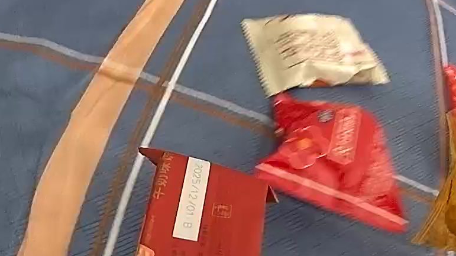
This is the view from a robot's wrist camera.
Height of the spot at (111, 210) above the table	0.0cm
